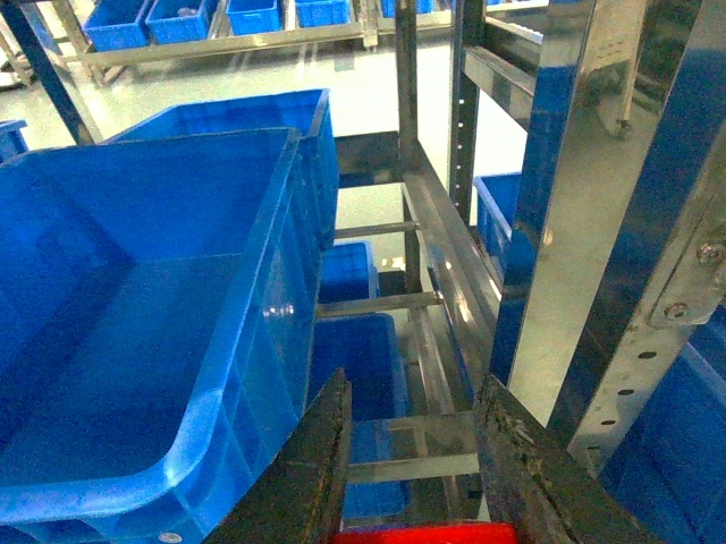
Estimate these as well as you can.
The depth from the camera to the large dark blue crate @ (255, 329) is 27 cm.
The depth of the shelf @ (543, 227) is 20 cm.
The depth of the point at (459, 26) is 77 cm.
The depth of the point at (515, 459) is 8 cm.
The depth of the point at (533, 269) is 22 cm.
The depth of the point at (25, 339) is 50 cm.
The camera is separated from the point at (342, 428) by 8 cm.
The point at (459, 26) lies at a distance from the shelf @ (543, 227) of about 71 cm.
